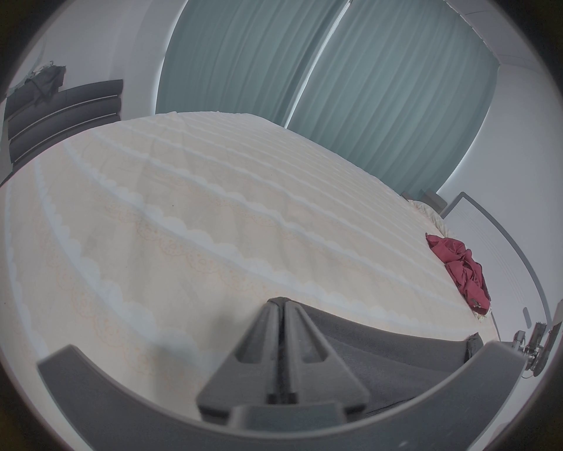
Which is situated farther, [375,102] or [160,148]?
[375,102]

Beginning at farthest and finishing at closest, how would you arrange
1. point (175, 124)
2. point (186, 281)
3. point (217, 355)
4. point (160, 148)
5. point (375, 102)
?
point (375, 102), point (175, 124), point (160, 148), point (186, 281), point (217, 355)

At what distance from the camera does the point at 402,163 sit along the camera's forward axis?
116.8 centimetres

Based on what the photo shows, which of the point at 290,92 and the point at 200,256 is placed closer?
the point at 200,256

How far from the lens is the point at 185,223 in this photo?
127 mm

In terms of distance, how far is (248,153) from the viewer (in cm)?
30.9

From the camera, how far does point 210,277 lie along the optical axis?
10.4 centimetres

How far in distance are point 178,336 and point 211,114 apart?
2.465 feet

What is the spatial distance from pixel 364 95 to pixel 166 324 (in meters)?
1.688

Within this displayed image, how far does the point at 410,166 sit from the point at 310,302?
175.9 cm

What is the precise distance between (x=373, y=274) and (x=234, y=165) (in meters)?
0.275

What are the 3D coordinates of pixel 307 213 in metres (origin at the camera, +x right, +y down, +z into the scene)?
(0.040, -0.019, 0.224)

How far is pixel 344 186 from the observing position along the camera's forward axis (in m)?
0.413

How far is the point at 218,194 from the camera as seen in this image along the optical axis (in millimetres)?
174

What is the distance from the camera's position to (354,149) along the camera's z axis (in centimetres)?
121.2

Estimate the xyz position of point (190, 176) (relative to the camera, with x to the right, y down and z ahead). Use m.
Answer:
(-0.121, -0.066, 0.178)

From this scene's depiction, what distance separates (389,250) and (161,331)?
341 mm

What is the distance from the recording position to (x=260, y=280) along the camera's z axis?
0.120 m

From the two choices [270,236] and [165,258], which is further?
[270,236]

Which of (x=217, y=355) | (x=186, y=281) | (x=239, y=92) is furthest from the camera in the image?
(x=239, y=92)

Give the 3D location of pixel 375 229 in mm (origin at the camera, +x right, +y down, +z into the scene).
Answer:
(200, 7, 292)

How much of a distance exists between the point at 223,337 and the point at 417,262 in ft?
1.360

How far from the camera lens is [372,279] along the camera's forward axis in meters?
0.175
